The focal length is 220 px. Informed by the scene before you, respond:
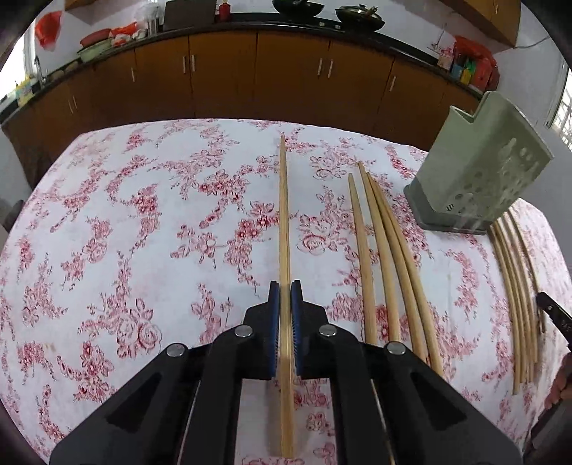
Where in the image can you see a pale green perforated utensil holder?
(479, 168)

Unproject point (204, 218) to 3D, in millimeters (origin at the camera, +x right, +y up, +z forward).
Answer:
(-60, 10, 156)

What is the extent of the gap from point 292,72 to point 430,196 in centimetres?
117.4

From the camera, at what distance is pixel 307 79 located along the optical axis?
39.64 inches

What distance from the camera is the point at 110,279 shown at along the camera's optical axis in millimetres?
116

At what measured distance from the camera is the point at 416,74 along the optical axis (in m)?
0.875

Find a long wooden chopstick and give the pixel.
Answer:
[284,215]

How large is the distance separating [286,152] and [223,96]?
1.190m

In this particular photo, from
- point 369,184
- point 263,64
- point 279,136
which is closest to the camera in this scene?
point 369,184

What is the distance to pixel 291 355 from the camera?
10.6 centimetres

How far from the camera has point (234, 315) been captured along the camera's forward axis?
0.391 feet

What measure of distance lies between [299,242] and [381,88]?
52.23 inches

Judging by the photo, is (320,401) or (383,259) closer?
(320,401)

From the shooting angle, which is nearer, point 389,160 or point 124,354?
point 124,354

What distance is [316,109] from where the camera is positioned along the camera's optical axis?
3.836ft

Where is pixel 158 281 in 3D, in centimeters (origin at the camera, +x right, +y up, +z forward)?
(-8.2, -3.2, 12.3)

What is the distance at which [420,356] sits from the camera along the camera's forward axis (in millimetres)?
109

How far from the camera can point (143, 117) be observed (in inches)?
44.24

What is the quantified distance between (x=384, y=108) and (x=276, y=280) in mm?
1405
